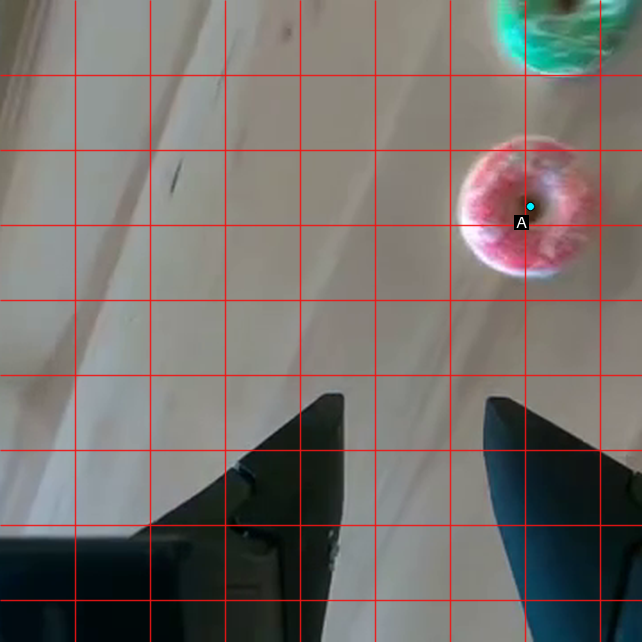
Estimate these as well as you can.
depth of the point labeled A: 0.20m.
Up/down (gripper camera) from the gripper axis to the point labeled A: Up.
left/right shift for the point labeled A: Right by 0.04m.
